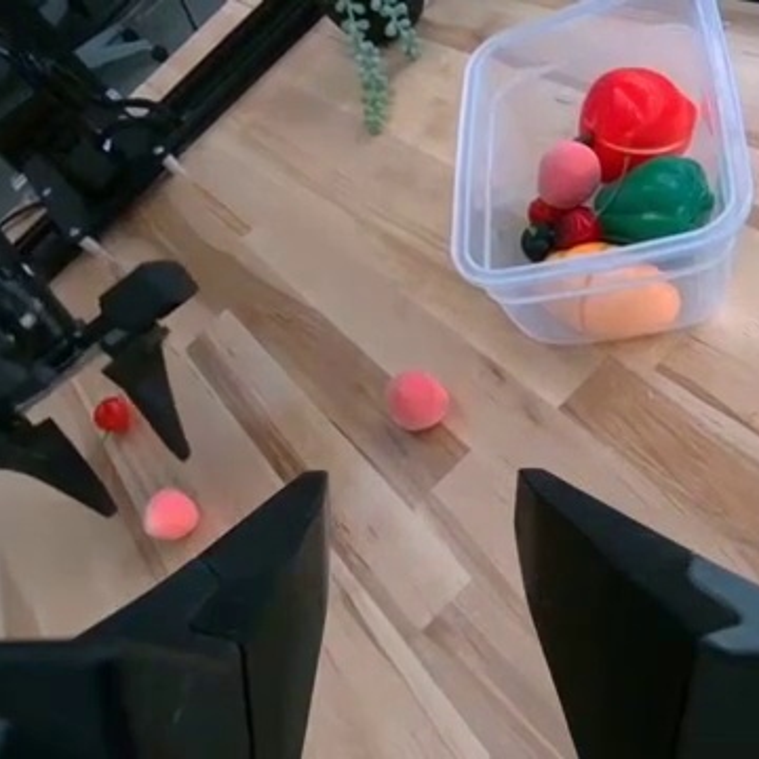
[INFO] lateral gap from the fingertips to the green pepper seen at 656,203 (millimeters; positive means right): 125
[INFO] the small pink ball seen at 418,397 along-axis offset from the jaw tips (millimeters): 240
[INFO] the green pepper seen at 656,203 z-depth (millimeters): 323
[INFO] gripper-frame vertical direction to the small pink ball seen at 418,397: down
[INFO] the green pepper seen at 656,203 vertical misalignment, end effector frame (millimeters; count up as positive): 20
